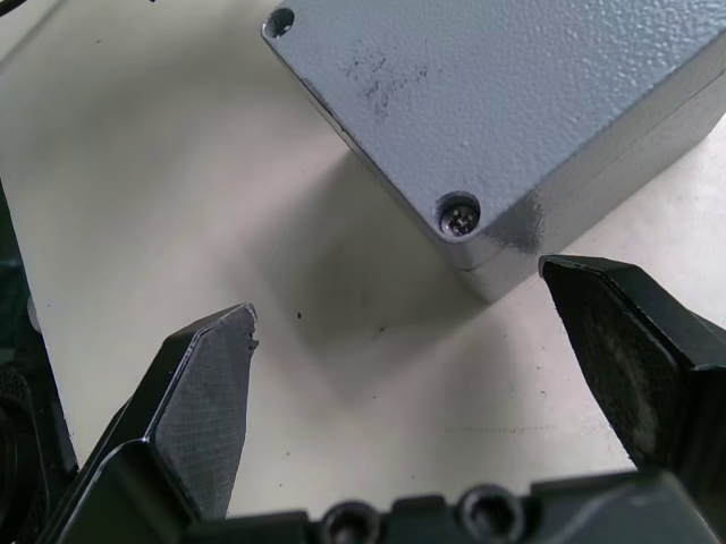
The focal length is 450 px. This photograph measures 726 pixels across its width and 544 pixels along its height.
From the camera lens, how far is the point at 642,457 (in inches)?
2.76

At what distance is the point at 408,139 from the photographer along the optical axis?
3.36 inches

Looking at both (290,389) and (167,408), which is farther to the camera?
(290,389)

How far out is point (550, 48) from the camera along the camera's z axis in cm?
8.0

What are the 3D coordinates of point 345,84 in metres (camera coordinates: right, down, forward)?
(-0.004, -0.039, 0.093)

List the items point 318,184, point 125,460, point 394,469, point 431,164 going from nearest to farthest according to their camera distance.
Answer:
point 125,460 < point 431,164 < point 394,469 < point 318,184

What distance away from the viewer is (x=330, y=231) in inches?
6.03

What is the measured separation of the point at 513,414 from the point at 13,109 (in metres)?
0.283

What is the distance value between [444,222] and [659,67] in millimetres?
43

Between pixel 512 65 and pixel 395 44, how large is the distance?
0.025 meters

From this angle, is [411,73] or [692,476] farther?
[411,73]

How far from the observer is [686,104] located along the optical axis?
8.9 centimetres

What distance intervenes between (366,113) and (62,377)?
0.541 ft

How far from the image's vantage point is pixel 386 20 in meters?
0.095

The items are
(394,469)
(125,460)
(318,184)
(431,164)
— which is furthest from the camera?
(318,184)

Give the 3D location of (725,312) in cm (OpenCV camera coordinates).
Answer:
(8.8, 1.1, 10.7)

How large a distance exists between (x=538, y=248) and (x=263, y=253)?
0.095 metres

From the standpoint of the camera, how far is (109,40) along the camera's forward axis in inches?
8.90

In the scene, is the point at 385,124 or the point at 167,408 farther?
the point at 385,124

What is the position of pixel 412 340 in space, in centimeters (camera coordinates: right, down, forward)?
(1.4, 2.1, 13.3)

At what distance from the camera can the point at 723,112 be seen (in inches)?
4.27

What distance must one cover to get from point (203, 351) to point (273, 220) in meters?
0.090

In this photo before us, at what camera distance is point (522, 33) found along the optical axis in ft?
0.274
